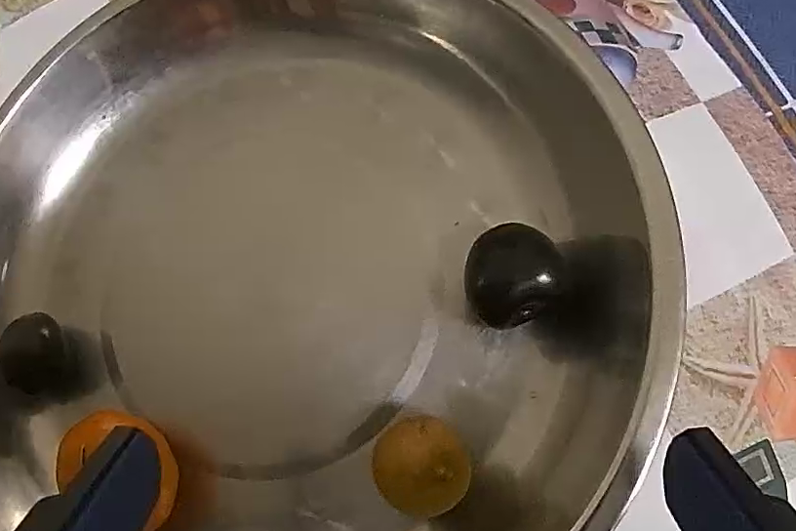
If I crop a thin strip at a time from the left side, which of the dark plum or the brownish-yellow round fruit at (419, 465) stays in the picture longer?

The brownish-yellow round fruit

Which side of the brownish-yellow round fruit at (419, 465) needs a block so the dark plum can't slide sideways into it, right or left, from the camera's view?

Left

